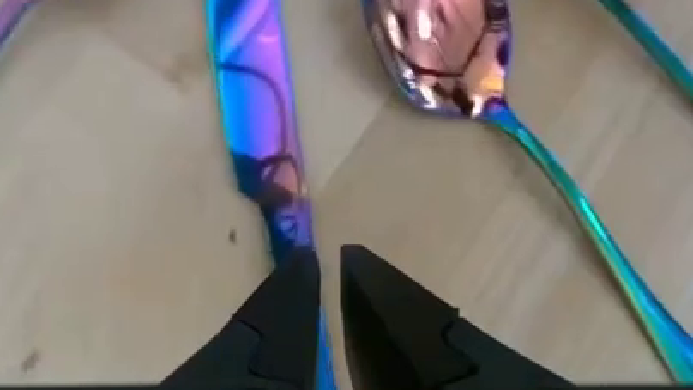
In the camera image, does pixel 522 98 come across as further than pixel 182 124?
Yes

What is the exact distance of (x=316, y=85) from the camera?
6.59 inches

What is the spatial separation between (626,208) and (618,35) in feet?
0.191

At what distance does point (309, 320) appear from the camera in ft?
0.246

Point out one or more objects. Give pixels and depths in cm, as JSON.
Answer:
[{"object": "blue knife", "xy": [247, 55], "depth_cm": 15.8}]

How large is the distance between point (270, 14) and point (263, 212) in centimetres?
5.8

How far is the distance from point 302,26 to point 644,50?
0.118 meters

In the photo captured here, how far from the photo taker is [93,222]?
14.9cm

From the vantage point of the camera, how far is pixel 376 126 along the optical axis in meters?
0.172

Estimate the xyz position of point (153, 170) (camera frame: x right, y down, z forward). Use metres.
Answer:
(-0.056, -0.007, 0.154)

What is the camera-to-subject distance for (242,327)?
0.071 metres

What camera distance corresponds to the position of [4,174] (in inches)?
5.62

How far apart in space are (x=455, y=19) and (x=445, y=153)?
0.040m

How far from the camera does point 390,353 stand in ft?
0.247

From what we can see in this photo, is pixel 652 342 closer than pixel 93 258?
No

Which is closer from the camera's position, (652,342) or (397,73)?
(397,73)

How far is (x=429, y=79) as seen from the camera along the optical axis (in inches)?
6.57

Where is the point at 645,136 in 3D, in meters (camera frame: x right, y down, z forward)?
(0.100, -0.020, 0.199)
